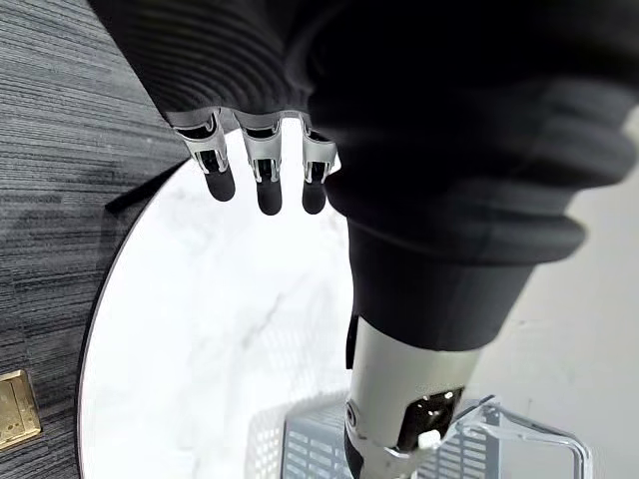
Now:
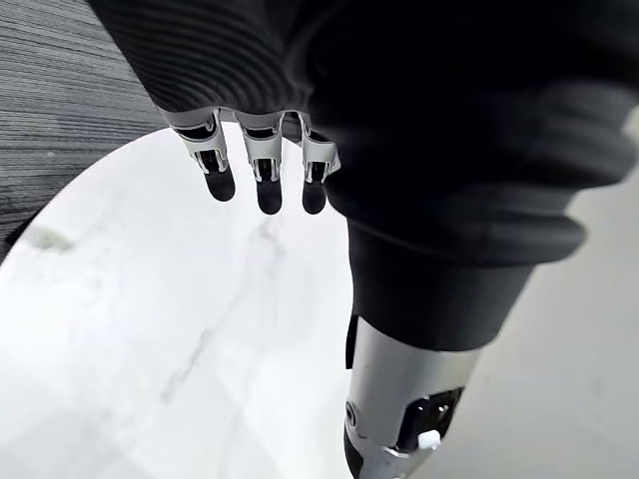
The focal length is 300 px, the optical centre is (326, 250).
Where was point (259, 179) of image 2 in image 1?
on the gripper
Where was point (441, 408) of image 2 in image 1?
on the gripper
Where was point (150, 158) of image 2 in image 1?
hidden
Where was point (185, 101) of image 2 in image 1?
on the gripper
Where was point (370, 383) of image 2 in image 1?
on the gripper
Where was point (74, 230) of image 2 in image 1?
hidden
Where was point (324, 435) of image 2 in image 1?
hidden
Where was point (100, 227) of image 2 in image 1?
hidden
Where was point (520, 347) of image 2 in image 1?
[580, 373]
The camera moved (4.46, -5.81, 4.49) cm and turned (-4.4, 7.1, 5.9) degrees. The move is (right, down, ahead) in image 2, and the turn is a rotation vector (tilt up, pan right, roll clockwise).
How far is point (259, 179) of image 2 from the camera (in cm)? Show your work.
Same point in image 1: it moves with the camera, so can't triangulate
Estimated depth: about 17.5 cm
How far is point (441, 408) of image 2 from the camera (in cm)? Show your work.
Same point in image 1: it moves with the camera, so can't triangulate
Estimated depth: about 7.2 cm
